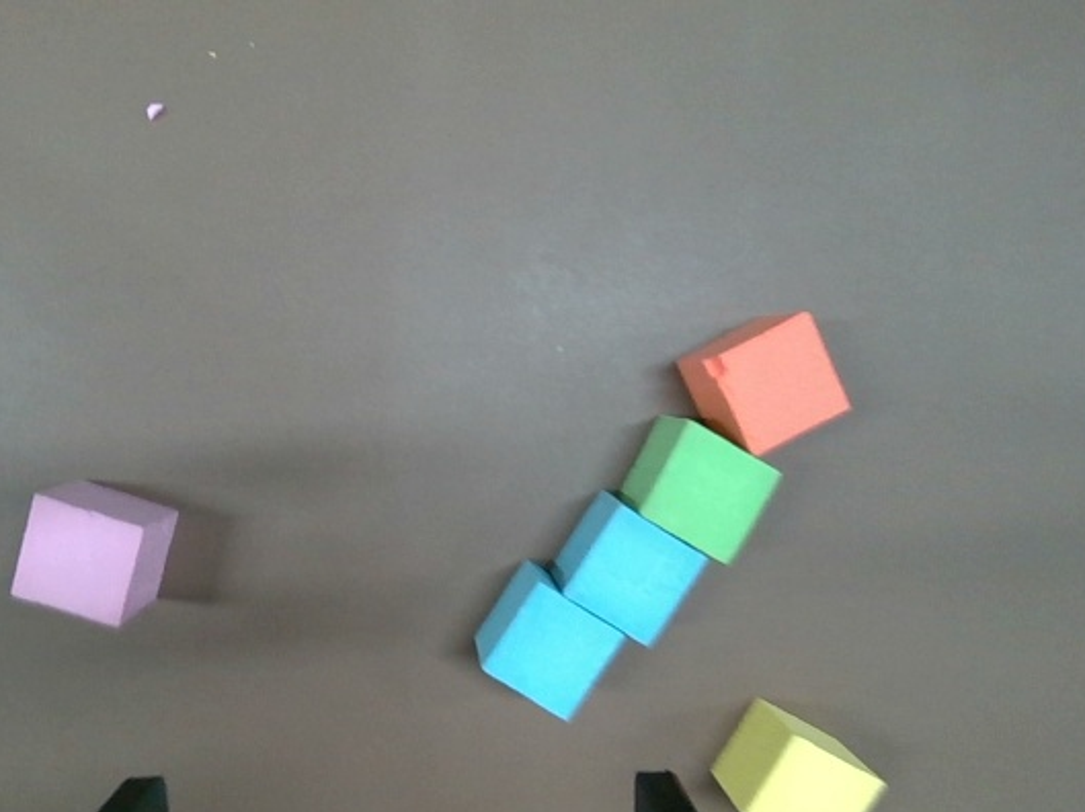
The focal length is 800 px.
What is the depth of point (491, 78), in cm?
45.9
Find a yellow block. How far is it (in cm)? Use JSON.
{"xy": [790, 778], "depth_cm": 46.0}
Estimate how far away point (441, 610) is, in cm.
50.4
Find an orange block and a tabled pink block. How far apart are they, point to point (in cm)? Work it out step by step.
Orange block: pixel (764, 384), depth ≈ 42.7 cm
Tabled pink block: pixel (93, 554), depth ≈ 42.8 cm
Gap in the image plane ≈ 37.4 cm
Depth gap = 42.8 − 42.7 = 0.1 cm
Distance = √(gap in the image plane² + depth gap²) = √(37.4² + 0.1²) = 37.4 cm
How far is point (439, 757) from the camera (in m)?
0.518
